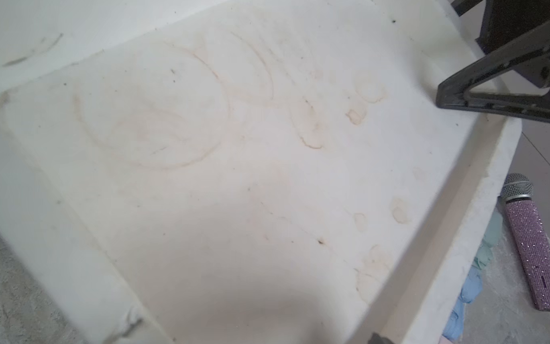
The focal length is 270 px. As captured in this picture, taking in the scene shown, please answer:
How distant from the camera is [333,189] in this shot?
0.14 meters

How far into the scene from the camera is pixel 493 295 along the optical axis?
49.4 centimetres

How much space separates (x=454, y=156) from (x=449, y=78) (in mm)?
52

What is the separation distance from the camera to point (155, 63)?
11.9 centimetres

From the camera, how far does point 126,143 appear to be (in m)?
0.10

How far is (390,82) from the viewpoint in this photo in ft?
0.64

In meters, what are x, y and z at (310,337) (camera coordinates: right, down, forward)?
(0.014, 0.064, 0.109)

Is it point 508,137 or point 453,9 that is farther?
point 453,9

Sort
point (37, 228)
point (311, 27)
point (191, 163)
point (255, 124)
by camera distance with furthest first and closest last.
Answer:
point (311, 27)
point (255, 124)
point (191, 163)
point (37, 228)

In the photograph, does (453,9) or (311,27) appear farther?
(453,9)

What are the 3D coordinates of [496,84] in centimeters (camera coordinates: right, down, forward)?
(16.4, -6.0, 23.2)

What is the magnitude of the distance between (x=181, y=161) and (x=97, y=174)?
3.1 cm

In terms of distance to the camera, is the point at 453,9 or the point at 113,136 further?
the point at 453,9

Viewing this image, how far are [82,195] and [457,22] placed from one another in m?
0.27

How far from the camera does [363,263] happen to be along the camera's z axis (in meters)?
0.13

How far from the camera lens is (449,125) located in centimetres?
20.5

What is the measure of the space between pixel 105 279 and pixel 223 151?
2.67 inches

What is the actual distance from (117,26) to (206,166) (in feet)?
0.22

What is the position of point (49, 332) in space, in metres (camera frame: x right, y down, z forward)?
(-0.226, 0.150, 0.233)

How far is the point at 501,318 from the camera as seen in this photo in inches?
18.95

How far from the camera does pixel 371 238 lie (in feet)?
0.45

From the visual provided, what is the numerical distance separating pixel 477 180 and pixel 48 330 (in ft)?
1.23

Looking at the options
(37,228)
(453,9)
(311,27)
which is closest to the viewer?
(37,228)
